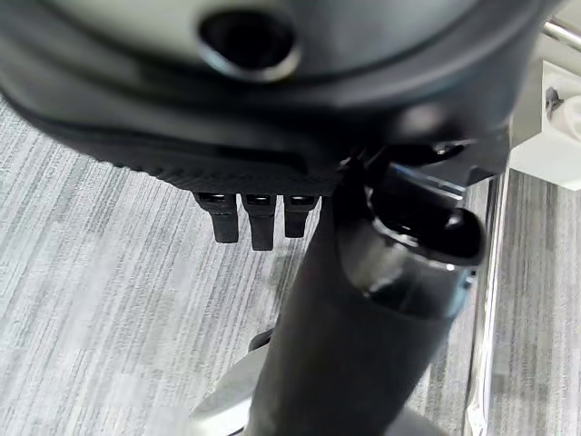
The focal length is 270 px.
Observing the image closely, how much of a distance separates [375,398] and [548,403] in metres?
0.867

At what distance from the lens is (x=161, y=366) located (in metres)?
0.549

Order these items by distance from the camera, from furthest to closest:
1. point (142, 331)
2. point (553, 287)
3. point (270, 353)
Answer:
point (553, 287)
point (142, 331)
point (270, 353)

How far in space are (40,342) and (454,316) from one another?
74.7 cm

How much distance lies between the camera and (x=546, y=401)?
0.631m

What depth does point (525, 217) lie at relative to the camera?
2.291ft

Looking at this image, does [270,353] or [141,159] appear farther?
[270,353]

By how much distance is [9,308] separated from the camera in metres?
0.533

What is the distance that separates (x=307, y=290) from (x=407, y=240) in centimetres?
3.0

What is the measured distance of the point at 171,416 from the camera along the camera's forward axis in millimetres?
541

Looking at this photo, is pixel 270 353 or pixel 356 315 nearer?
pixel 356 315

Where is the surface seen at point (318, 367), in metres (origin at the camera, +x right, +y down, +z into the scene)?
(0.004, 0.037, 0.073)

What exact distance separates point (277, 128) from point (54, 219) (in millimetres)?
722

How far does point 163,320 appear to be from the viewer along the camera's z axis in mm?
562

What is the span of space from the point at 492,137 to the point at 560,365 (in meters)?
0.881

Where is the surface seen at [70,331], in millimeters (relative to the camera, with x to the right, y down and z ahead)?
(-460, 199, 540)

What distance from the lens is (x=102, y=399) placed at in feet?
1.730

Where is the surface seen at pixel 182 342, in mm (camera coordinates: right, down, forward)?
(-247, 229, 559)

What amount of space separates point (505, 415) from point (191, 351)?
0.708 metres

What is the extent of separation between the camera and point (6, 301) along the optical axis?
0.536 meters

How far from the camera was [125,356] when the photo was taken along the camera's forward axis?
545 millimetres

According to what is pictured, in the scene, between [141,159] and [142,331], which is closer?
[141,159]

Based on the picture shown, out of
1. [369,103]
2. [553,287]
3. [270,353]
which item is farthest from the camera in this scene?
[553,287]
